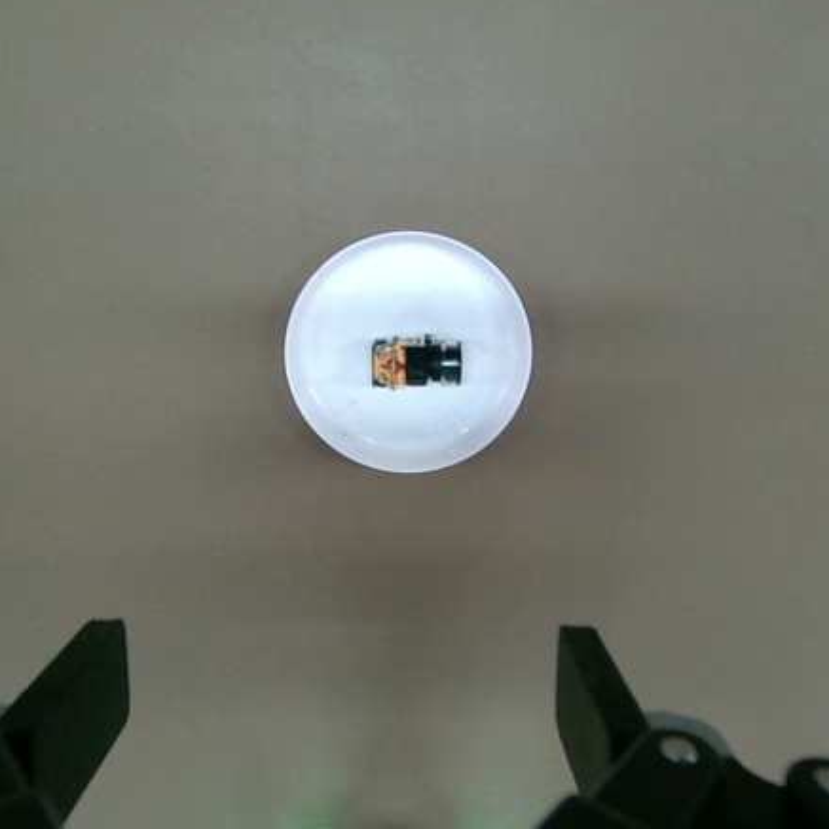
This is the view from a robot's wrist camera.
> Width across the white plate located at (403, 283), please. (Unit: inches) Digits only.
7.2
